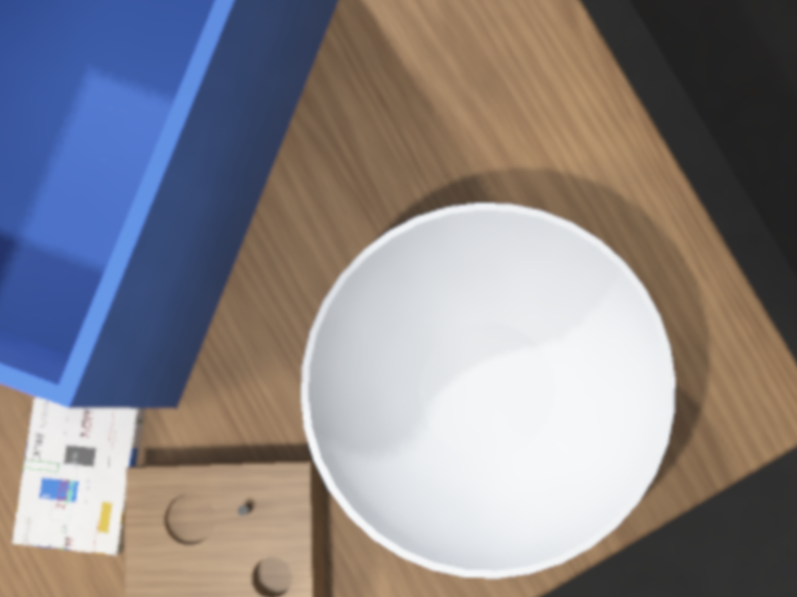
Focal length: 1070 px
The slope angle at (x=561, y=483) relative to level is 46 degrees.
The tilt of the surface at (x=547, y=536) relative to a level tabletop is 65 degrees.
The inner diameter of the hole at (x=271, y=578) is 0.8 inches.
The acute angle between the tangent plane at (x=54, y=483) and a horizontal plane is 0 degrees.
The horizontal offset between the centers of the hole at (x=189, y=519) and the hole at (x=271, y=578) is 2.0 inches.
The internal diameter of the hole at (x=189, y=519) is 1.0 inches.
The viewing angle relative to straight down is 7 degrees.
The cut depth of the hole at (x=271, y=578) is 0.6 inches.
